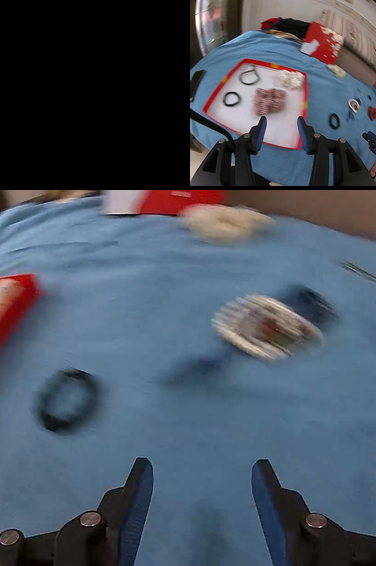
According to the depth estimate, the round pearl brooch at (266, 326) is twenty-four centimetres from the camera.
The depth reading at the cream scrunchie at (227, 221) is thirty-six centimetres.
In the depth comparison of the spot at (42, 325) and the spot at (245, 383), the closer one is the spot at (245, 383).
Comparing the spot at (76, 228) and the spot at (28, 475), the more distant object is the spot at (76, 228).
